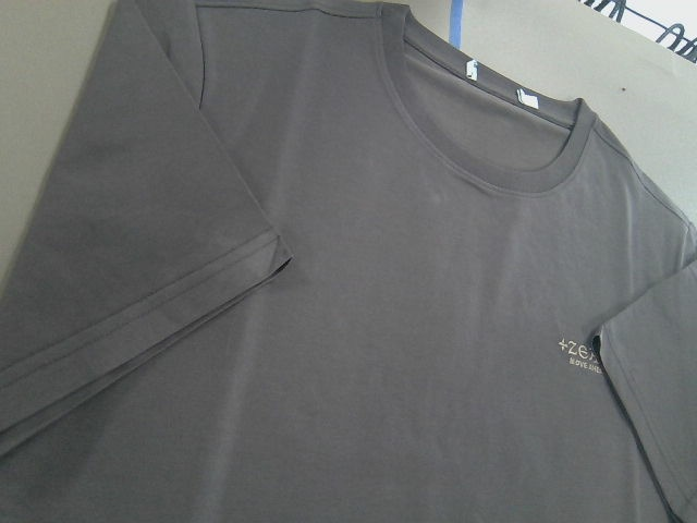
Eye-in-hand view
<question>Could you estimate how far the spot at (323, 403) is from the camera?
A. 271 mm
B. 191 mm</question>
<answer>A. 271 mm</answer>
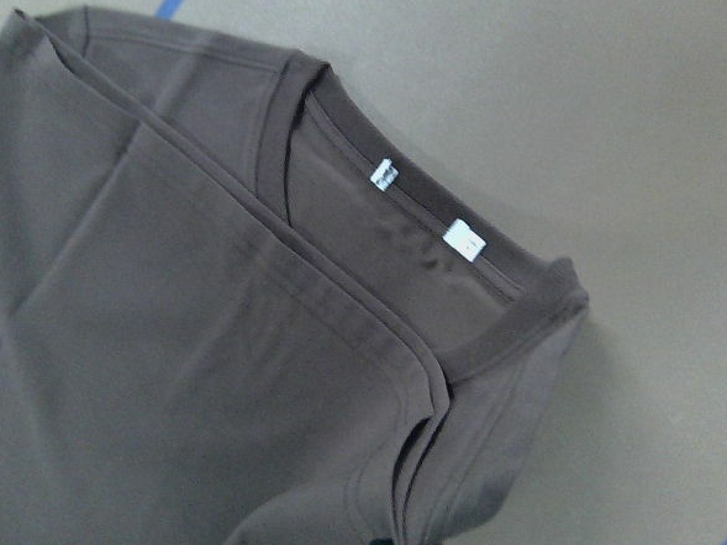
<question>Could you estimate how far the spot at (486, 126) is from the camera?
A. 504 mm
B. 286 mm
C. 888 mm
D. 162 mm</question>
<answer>B. 286 mm</answer>
